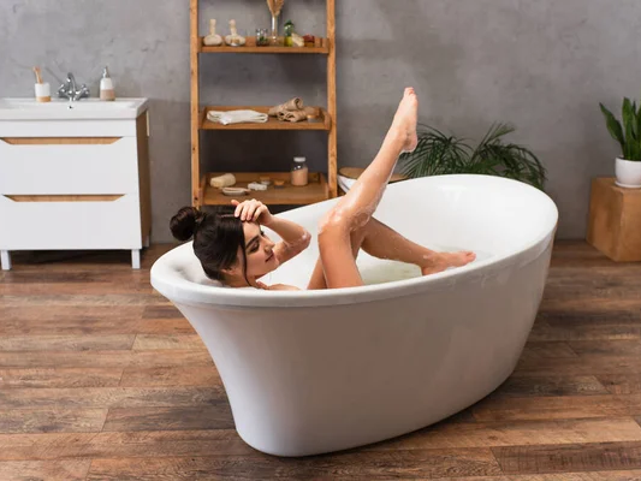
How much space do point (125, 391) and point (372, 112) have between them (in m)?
1.98

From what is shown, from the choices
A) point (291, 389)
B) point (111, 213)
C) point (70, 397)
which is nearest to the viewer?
point (291, 389)

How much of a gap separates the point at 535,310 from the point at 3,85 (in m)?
2.66

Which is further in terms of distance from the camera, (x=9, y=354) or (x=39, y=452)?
(x=9, y=354)

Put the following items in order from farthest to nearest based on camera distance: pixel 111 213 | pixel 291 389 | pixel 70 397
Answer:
pixel 111 213
pixel 70 397
pixel 291 389

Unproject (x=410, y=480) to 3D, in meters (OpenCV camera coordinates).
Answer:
(0.23, 0.62, 2.09)

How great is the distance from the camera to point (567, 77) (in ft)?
13.0

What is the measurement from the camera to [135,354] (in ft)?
9.19

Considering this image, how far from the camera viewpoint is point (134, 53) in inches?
149

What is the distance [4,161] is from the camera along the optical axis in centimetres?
344

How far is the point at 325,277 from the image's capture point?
2.31 meters

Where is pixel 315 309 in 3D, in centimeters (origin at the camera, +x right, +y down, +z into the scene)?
(-1, 16, 188)

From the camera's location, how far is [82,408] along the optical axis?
243 centimetres

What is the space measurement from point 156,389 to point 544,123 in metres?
2.44

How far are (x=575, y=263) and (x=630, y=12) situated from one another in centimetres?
126

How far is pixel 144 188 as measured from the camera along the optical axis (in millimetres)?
3792

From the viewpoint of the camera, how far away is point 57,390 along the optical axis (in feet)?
8.31

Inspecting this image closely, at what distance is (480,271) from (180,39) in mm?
2226

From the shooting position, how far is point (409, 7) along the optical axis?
3797mm

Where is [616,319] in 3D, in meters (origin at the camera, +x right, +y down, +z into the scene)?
(1.14, 0.30, 3.12)

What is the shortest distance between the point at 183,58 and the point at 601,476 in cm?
264

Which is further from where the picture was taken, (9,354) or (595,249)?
(595,249)

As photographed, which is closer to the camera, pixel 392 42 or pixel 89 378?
pixel 89 378
